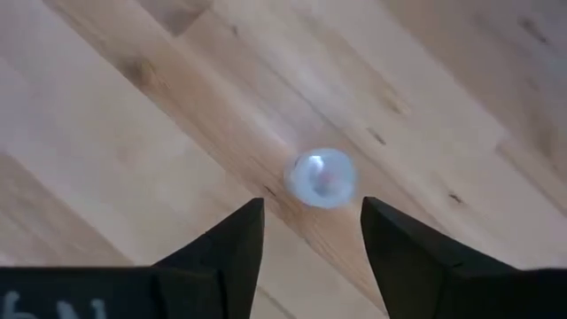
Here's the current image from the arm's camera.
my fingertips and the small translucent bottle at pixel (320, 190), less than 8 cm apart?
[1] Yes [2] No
1

